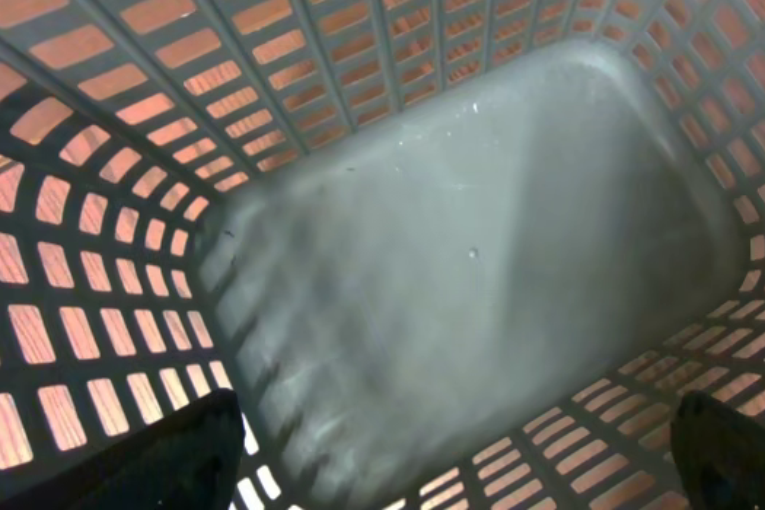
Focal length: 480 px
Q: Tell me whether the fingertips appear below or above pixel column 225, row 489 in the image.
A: Above
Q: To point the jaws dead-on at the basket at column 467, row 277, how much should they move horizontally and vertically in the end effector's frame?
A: Right: 0.9 cm, down: 9.2 cm
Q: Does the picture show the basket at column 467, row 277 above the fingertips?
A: Yes
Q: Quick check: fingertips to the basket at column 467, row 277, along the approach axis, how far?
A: 21.9 cm
